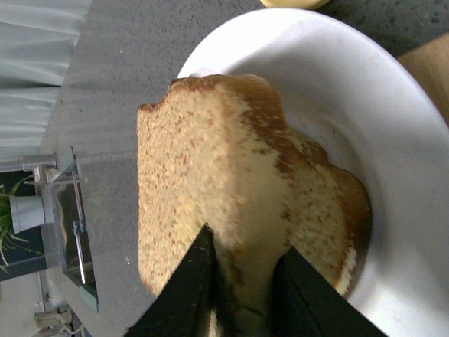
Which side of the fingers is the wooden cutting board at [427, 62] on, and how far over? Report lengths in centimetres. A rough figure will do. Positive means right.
7
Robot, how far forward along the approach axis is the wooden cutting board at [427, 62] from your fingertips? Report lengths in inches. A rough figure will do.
1
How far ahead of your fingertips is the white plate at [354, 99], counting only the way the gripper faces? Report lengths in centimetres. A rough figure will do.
3
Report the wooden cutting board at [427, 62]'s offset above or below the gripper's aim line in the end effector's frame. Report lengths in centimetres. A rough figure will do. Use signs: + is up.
5
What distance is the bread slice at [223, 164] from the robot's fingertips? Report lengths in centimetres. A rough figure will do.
3
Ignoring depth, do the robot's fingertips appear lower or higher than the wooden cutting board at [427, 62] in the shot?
lower
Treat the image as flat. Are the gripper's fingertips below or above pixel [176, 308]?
above
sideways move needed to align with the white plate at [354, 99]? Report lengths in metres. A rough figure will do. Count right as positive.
0.05
